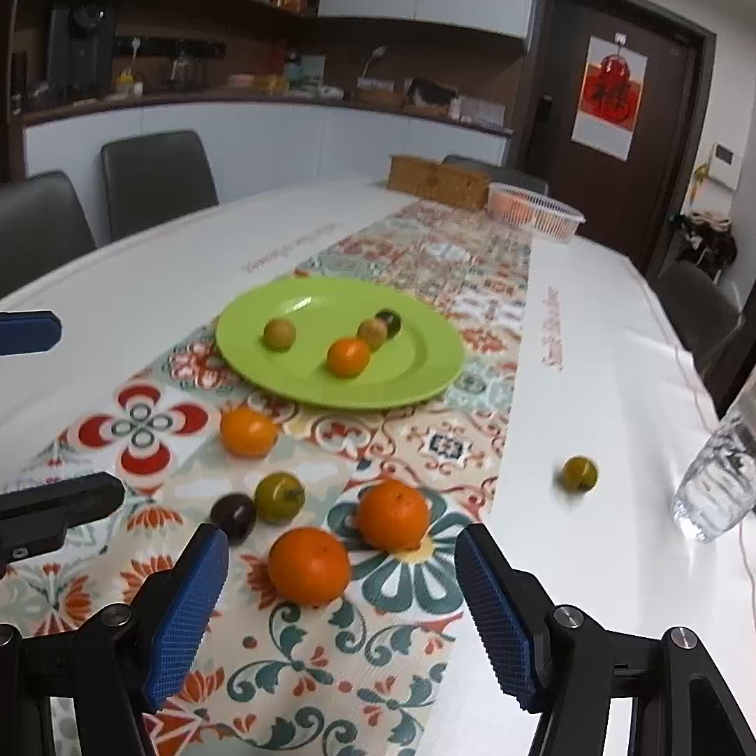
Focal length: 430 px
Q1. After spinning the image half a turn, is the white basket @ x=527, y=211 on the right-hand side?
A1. No

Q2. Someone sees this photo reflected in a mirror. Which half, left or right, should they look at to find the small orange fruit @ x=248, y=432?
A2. Right

